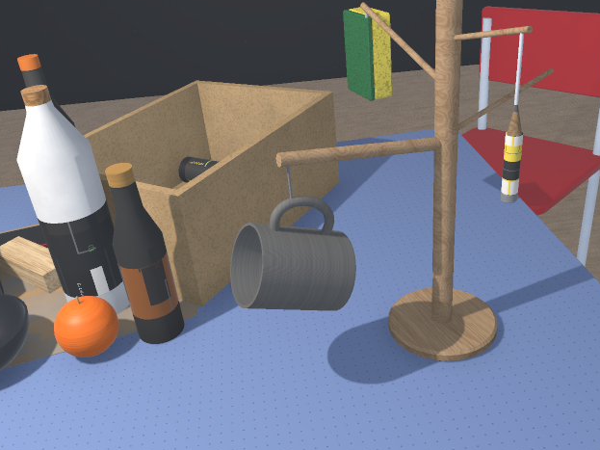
**Question:** Which lies at a shorter distance from the camera: the marker @ x=511, y=159 or the block @ x=27, y=263? Answer in JSON.
**Answer:** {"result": "marker"}

**Question:** Of the two, point x=4, y=191 and point x=202, y=366, which is closest to the camera? Answer in JSON.
**Answer:** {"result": "point x=202, y=366"}

**Question:** I'd like the distance from the camera to the bottle @ x=69, y=201. Report lengths in inches. Answer in JSON.
**Answer:** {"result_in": 28.5}

